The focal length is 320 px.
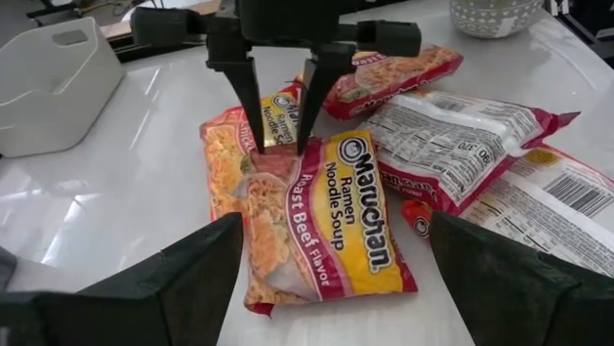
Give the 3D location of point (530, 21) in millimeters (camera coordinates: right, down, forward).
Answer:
(239, -161, 333)

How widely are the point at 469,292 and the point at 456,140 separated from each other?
0.15 metres

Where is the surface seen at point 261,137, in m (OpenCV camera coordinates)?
(-0.035, -0.027, 0.241)

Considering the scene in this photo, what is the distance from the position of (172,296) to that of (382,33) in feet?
0.64

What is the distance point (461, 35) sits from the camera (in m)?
0.37

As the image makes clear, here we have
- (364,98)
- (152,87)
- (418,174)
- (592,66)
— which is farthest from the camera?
(152,87)

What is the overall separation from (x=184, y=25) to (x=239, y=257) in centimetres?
15.2

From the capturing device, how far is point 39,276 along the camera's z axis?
28.7 cm

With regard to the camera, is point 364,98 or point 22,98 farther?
point 22,98

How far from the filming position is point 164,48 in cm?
50.4

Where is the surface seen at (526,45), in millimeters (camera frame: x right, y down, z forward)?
(235, -136, 334)

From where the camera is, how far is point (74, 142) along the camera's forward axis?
15.77 inches

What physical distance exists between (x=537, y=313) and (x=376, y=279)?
5.40 inches

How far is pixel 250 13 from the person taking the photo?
6.78 inches

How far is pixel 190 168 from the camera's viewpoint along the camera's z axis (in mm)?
332

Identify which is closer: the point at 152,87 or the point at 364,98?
the point at 364,98

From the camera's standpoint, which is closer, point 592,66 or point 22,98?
point 592,66

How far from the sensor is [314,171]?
0.783 ft

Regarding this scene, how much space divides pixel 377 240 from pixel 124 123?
36.9cm

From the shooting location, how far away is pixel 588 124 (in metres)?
0.26

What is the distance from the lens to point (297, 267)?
0.20 meters

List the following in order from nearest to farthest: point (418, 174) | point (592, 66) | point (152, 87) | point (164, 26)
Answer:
point (164, 26) < point (418, 174) < point (592, 66) < point (152, 87)

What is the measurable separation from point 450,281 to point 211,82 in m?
0.41
